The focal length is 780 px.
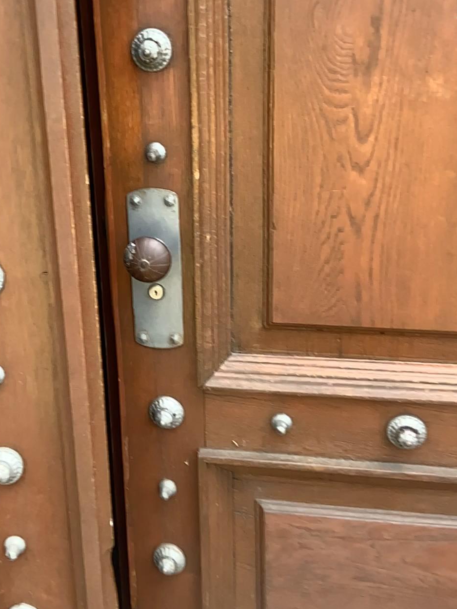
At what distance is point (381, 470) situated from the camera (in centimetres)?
134

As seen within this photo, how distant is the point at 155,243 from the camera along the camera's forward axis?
121 cm

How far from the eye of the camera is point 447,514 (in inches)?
53.5

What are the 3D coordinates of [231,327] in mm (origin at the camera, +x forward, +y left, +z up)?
(1293, -5, -38)

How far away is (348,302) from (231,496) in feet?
1.40

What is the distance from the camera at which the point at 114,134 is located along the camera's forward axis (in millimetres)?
1172

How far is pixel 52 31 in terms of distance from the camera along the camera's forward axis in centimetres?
95

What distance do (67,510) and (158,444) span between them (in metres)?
0.21

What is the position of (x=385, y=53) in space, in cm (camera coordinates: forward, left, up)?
(109, -22, 35)

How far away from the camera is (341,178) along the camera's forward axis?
3.83 feet

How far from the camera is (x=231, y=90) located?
1.15 m

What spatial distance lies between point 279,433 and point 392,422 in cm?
19

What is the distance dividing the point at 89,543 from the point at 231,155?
25.5 inches

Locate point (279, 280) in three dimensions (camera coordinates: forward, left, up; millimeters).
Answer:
(1245, -81, 39)

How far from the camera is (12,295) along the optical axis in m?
1.10

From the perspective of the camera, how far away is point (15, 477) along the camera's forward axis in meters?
1.21

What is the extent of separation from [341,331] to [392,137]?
33 cm

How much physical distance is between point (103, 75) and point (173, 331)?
42cm
